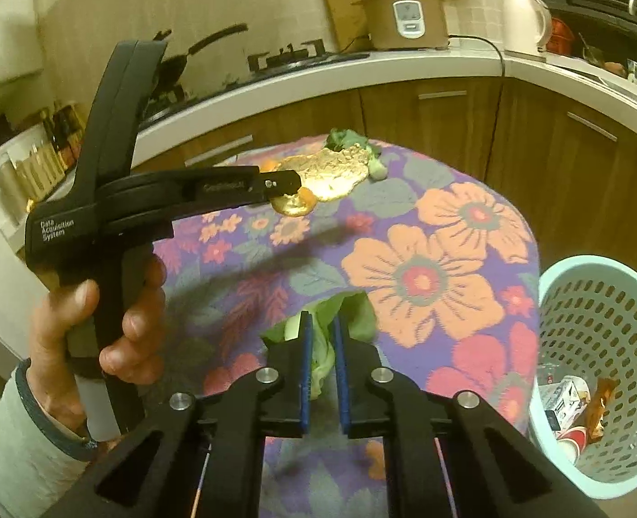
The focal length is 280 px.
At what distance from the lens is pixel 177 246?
31.0 centimetres

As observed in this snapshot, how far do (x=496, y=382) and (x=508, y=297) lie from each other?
0.064m

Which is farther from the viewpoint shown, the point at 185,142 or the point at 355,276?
the point at 185,142

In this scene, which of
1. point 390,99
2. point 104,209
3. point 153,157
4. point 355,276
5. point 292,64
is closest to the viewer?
point 104,209

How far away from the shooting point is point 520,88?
1.556ft

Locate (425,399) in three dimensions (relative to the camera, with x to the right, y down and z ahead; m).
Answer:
(0.030, 0.039, 0.067)

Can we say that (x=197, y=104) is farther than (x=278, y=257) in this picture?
Yes

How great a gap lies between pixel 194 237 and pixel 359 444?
0.923ft

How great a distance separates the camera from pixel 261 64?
0.643m

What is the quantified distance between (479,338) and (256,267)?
0.621ft

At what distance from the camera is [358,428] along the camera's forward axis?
0.212 ft

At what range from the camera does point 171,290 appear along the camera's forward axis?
255mm

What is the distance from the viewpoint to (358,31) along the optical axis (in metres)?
0.767

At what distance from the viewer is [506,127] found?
577mm

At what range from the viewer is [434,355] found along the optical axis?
151 millimetres

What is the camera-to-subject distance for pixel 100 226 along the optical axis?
84 mm

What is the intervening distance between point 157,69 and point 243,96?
393mm

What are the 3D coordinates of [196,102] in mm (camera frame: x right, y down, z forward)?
(-260, -330, 482)

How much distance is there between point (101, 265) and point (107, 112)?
0.233ft

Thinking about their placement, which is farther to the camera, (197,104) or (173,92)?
(173,92)

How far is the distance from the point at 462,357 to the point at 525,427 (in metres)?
0.063

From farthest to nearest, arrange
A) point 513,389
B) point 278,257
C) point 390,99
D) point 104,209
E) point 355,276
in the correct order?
point 390,99, point 278,257, point 355,276, point 513,389, point 104,209

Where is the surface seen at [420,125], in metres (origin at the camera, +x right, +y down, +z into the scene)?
(0.234, -0.306, 0.557)
